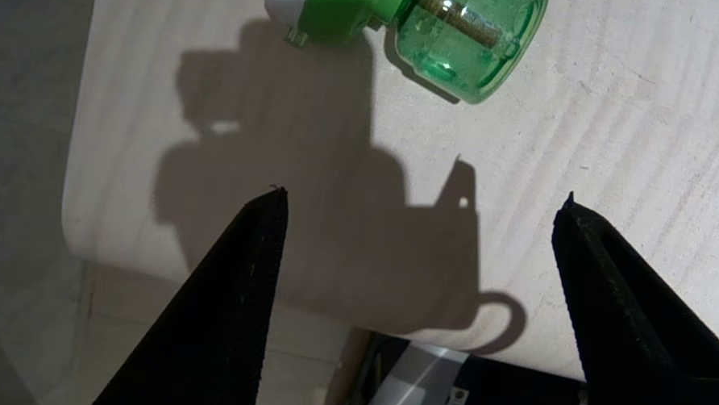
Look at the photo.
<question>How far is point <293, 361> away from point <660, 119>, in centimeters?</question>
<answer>around 92.0 cm</answer>
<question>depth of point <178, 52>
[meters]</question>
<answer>around 0.198 m</answer>
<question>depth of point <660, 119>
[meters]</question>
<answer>around 0.205 m</answer>
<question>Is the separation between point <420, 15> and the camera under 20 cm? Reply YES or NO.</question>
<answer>YES</answer>
